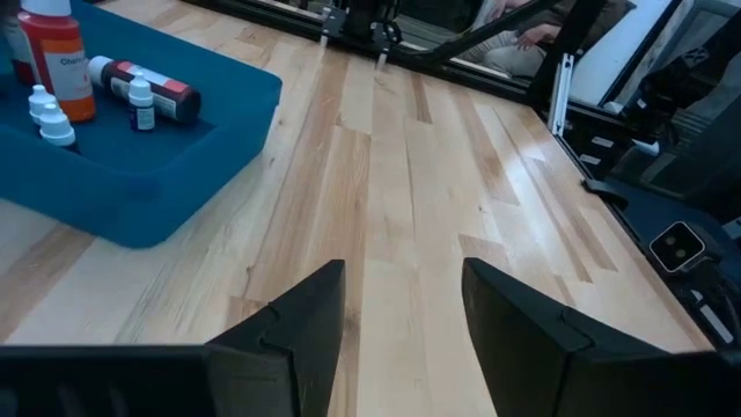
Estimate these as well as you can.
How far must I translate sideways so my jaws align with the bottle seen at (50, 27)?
Maybe 23.8 cm to the left.
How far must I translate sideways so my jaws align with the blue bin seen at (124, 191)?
Maybe 14.3 cm to the left.
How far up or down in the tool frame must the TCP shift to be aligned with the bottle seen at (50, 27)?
Shift 8.8 cm up.
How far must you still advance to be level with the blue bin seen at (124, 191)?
Roughly 9.3 cm.
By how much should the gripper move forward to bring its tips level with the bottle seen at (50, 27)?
19.3 cm from the fingertips.
